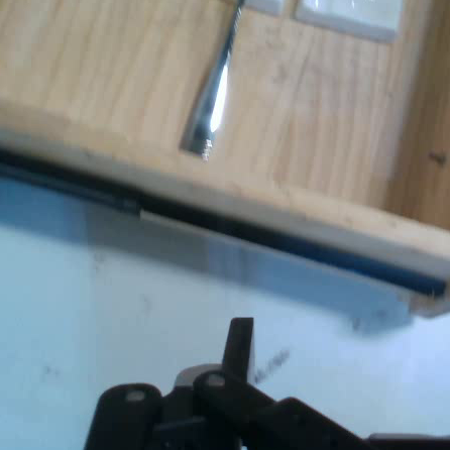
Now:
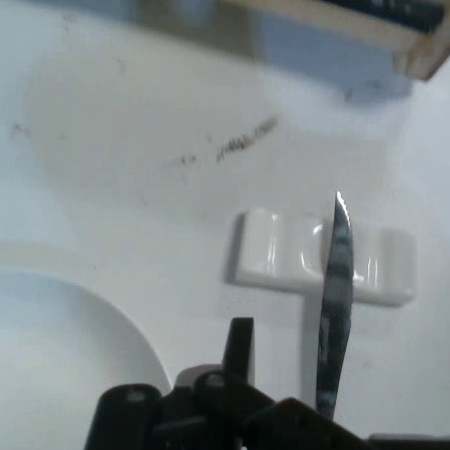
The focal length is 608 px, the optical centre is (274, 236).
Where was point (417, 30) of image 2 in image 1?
[420, 292]
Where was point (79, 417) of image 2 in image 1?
out of view
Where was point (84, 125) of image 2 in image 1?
[112, 367]
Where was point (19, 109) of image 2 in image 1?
[53, 353]
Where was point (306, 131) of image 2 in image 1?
[317, 363]
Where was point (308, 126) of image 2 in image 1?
[319, 357]
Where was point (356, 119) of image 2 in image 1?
[364, 348]
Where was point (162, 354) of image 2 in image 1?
out of view
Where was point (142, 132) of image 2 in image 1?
[166, 371]
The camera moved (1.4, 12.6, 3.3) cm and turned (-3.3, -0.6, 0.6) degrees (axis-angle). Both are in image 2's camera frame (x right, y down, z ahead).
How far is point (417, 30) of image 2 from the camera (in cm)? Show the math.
Same point in image 1: (420, 292)
Lens distortion: small
Corrected for the turn = (420, 292) rotated by (3.3, 0.6, -0.6) degrees = (427, 255)
Disparity in y = 255 - 30 = 225 px
Pixels from centre = 255 - 236 = 19 px
Depth = (focal length * move down - pixels from centre * move ahead) / disparity = (608 * 12.6 - 19 * 3.3) / 225 = (7660.8 - 62.7) / 225 = 7598.1 / 225 = 33.8 cm
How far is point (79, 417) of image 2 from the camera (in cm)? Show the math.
Same point in image 1: out of view, so can't triangulate
Estimated depth: about 31.0 cm
